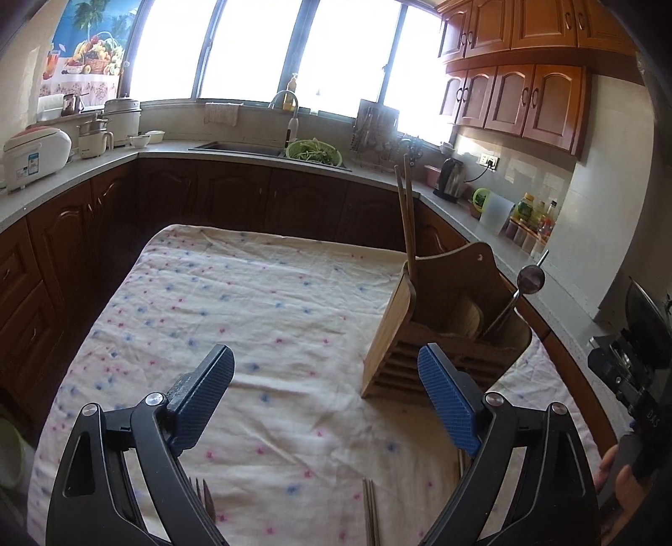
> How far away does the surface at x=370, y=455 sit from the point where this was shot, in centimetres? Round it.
Roughly 20 centimetres
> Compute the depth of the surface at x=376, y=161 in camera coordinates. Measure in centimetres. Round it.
Roughly 146 centimetres
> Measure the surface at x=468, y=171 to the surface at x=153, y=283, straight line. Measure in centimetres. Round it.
Roughly 193 centimetres
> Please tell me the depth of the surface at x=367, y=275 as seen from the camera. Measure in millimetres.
Roughly 475 millimetres
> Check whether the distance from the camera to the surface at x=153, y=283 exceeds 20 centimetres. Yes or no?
Yes
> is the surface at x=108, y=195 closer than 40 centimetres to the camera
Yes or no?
No
